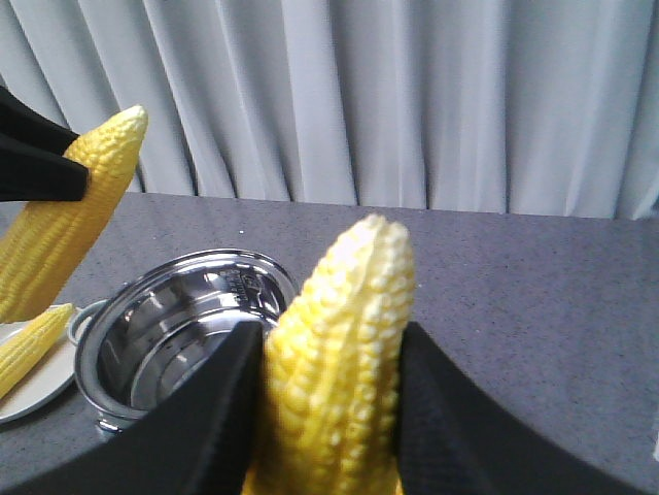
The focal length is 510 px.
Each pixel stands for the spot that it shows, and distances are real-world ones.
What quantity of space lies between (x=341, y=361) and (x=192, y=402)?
0.033m

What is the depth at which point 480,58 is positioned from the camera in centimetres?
70.2

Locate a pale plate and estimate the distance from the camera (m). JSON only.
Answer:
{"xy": [46, 394], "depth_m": 0.598}

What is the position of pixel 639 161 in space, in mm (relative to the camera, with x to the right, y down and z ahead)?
(430, -97, 707)

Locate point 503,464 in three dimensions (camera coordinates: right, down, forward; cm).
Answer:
(2.2, 3.0, 6.6)

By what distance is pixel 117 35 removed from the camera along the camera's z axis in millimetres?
834

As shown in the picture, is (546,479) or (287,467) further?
(287,467)

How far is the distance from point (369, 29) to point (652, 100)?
388 mm

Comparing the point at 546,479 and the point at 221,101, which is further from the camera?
the point at 221,101

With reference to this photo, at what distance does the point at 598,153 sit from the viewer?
2.376ft

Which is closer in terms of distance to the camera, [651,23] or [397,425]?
[397,425]

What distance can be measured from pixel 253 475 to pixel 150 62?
85.5 centimetres

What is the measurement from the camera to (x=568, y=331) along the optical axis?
597 mm

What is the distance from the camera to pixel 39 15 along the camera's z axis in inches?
32.84

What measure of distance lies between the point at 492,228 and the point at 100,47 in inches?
27.58

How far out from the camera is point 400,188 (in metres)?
0.865

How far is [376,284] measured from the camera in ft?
0.346

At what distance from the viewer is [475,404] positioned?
3.27 inches
